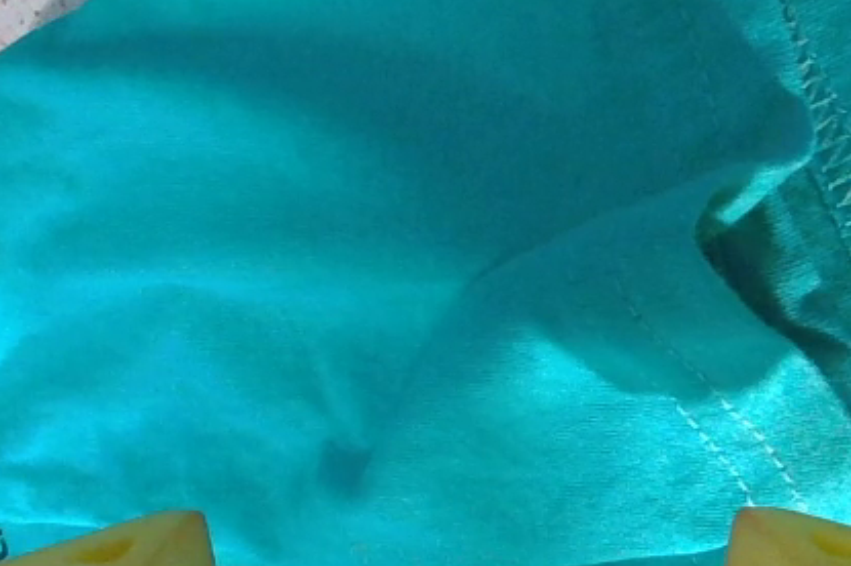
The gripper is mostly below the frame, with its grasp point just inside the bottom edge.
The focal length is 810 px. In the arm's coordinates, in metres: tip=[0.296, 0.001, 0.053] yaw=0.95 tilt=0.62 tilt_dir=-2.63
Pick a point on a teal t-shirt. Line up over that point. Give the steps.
Teal t-shirt: pixel (501, 212)
Going straight down, the gripper lands at: (570, 458)
Gap right in the image ≈ -0.017 m
Gap up in the image ≈ 0.033 m
Image right, in the arm's axes = (cos(yaw), sin(yaw)) = (cos(0.95), sin(0.95)) = (0.582, 0.813)
Image up, in the arm's axes = (-sin(yaw), cos(yaw)) = (-0.813, 0.582)
Move = gap right × image right + gap up × image up = -0.017 × (0.582, 0.813) + 0.033 × (-0.813, 0.582) = (-0.037, 0.005) m
Target = tip + move = (0.296, 0.001) + (-0.037, 0.005) = (0.259, 0.006) m
Distance to move = √((-0.037)² + 0.005²) = 0.037 m
Already lined up (within 0.02 m)? 0.037 ≥ 0.02, so no
